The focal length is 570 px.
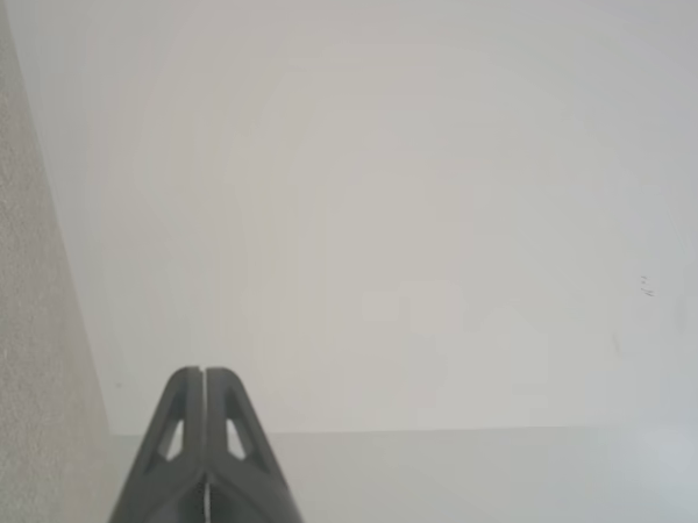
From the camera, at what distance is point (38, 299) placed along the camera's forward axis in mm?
338

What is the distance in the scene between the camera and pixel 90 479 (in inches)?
16.49

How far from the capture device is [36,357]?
0.32m

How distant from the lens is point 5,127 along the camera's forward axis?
316mm

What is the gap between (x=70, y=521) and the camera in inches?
13.81

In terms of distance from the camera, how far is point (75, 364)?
40.6 centimetres
